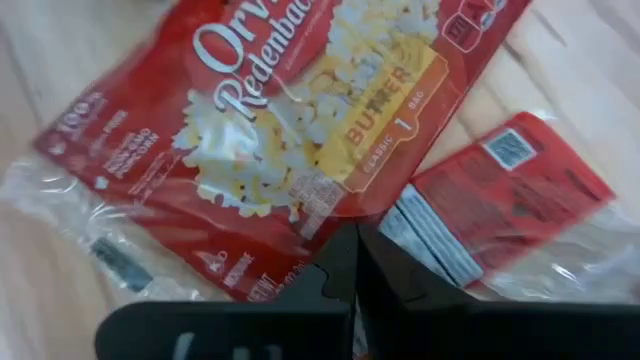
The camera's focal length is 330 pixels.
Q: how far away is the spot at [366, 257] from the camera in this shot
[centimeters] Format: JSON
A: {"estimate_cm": 8}
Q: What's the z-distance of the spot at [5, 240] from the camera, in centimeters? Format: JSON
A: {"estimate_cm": 11}
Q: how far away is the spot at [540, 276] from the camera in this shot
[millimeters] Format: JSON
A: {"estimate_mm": 110}
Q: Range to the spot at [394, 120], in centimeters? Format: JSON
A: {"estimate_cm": 12}
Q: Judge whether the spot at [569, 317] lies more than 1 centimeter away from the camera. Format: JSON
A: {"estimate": true}
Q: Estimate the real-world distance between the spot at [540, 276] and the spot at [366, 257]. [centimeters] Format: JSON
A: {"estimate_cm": 7}
